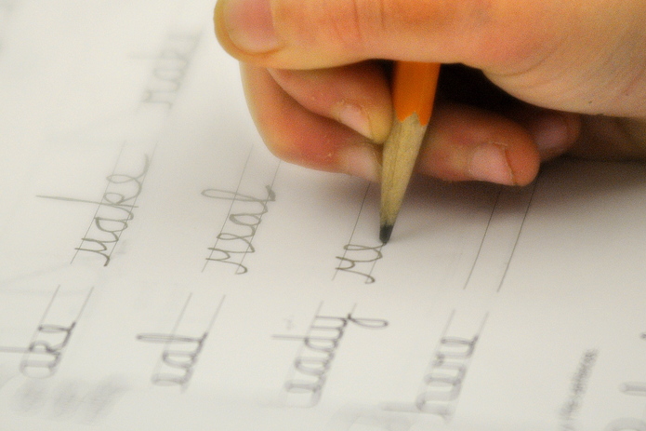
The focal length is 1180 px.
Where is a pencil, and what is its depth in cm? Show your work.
Location: (405, 136)
Edges: (383, 242), (420, 63)
Span in pixels = √((420 - 383)² + (242 - 63)²) = 183 px
True span ≈ 2.8 cm
Distance from the camera = focal length · true span / span in pixels = 1180 · 2.8 / 183 = 18.1 cm
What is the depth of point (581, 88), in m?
0.183
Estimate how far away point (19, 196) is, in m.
0.194
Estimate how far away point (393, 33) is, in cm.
16.6
